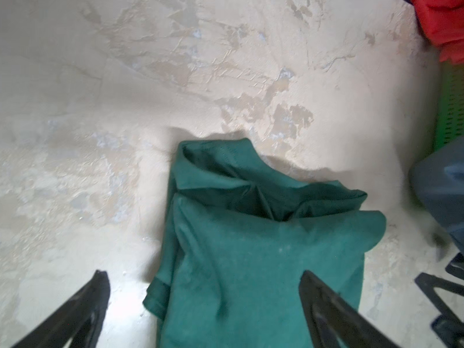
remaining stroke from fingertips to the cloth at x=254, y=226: 7 centimetres
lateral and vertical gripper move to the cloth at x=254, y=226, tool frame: right 4 centimetres / down 3 centimetres
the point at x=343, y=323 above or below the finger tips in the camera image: below
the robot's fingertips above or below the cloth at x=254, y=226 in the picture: below
